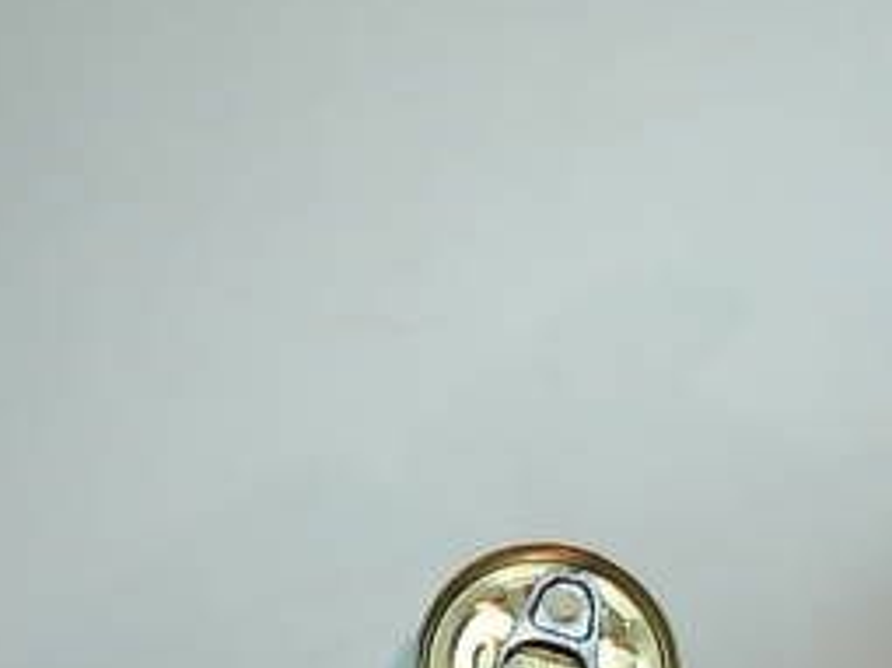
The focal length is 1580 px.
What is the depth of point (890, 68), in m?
0.497
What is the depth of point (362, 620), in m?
0.369
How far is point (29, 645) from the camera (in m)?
0.357
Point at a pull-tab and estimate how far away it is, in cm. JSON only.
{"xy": [550, 659], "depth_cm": 32.7}
